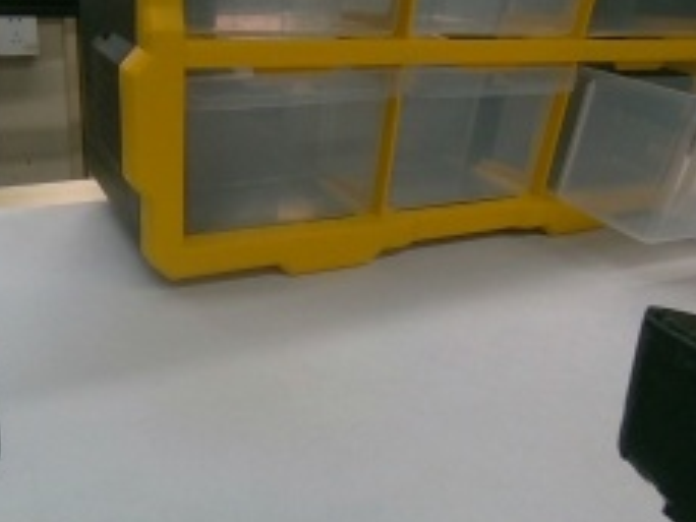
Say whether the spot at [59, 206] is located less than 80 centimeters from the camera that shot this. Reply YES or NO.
YES
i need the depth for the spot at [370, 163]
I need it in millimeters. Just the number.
371
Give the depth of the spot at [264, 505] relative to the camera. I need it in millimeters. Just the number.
209
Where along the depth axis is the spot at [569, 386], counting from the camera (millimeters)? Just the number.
298
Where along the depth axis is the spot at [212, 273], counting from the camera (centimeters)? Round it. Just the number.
34
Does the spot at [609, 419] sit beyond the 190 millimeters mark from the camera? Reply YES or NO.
YES
